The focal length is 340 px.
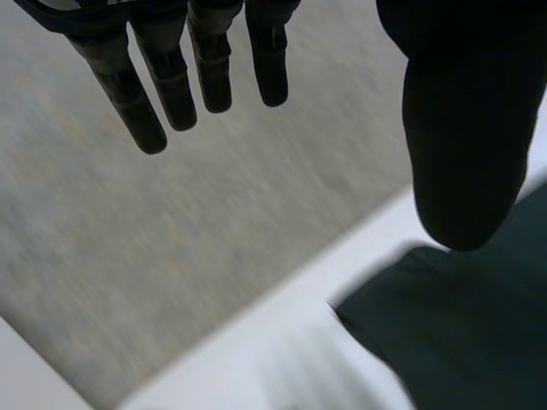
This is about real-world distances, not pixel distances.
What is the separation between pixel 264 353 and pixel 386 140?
463mm

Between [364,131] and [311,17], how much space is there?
0.760ft

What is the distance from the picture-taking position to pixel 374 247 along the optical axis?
611 millimetres

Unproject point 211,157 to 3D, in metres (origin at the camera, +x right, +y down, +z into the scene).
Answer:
(-0.111, -0.089, 0.596)

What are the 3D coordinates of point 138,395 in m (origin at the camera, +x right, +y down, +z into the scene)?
(-0.244, 0.340, 0.600)

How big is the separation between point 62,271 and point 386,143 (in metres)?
0.640

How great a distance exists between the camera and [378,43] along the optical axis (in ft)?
2.105

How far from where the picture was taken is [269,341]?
1.796 ft

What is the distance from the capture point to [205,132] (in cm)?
58.8

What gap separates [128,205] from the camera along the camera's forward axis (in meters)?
0.573

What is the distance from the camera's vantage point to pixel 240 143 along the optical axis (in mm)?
605

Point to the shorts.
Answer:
(461, 342)

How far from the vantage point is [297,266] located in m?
0.662

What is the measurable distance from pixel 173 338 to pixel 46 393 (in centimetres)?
21.5

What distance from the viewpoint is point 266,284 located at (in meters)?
0.650
